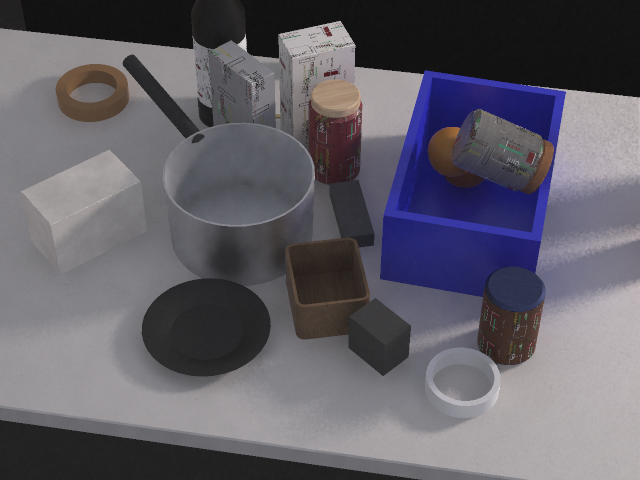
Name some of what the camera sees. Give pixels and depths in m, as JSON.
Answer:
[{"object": "box", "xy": [310, 69], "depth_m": 1.867}, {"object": "can", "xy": [511, 315], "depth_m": 1.624}]

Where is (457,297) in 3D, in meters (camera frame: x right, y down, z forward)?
(0.181, 0.076, 1.776)

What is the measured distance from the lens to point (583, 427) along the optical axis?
1.630m

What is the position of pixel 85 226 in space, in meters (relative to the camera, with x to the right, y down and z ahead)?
(-0.308, -0.018, 1.774)

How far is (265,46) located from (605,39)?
61.6 centimetres

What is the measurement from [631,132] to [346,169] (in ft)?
1.454

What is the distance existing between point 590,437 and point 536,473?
0.287ft

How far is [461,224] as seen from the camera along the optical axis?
1.701 metres

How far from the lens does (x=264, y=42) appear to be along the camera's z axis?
2491 mm

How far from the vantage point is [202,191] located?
6.232 feet

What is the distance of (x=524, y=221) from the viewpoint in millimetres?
1870

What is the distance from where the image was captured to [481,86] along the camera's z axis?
1.896m

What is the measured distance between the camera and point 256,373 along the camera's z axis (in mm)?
1686

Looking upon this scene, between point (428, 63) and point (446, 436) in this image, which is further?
point (428, 63)

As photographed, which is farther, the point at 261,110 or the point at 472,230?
the point at 261,110

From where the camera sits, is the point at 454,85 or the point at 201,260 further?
the point at 454,85

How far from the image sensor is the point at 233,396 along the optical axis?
5.447ft

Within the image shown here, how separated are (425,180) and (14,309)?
0.600 meters
